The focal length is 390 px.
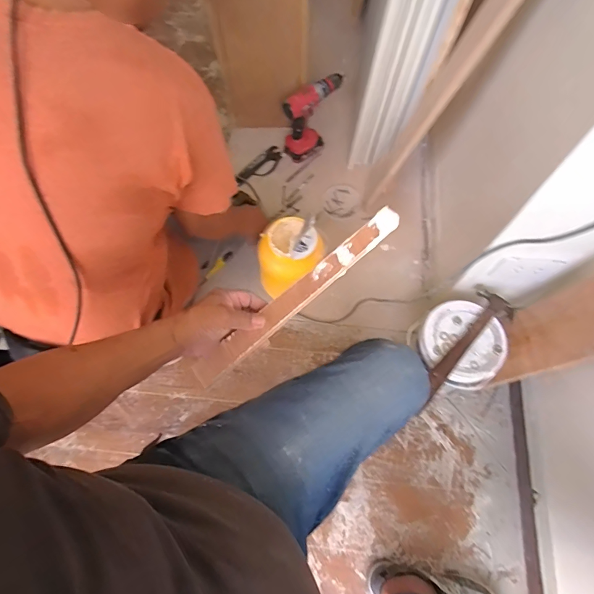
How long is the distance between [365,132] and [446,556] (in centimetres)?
108.4

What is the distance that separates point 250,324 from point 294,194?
0.740 meters

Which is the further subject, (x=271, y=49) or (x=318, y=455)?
(x=271, y=49)

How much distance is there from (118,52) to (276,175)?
2.482 feet

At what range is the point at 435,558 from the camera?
34.37 inches

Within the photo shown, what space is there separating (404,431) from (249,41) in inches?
43.08

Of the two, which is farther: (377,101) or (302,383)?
(377,101)

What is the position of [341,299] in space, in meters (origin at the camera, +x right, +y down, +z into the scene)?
(0.125, 0.006, 1.099)

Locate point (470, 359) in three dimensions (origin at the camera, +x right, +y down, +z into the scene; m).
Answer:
(0.356, 0.127, 0.809)

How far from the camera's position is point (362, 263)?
1.134 meters

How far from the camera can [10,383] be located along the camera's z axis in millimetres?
416

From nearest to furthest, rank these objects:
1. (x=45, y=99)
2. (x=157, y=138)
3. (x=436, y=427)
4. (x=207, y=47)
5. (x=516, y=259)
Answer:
(x=45, y=99), (x=157, y=138), (x=516, y=259), (x=436, y=427), (x=207, y=47)

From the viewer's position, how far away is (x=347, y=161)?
1224 mm

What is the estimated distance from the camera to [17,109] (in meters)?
0.469

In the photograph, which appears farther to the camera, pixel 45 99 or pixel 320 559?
pixel 320 559

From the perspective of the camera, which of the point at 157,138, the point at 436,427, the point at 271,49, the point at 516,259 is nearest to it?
the point at 157,138

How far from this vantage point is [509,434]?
93.9cm

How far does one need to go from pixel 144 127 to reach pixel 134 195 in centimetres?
9.2

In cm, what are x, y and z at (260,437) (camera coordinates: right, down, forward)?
(-4.6, 17.5, 49.2)

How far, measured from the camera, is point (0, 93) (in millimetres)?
456

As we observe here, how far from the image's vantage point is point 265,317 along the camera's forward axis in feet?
1.837

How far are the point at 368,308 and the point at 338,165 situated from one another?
0.486m

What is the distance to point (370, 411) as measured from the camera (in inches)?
19.88
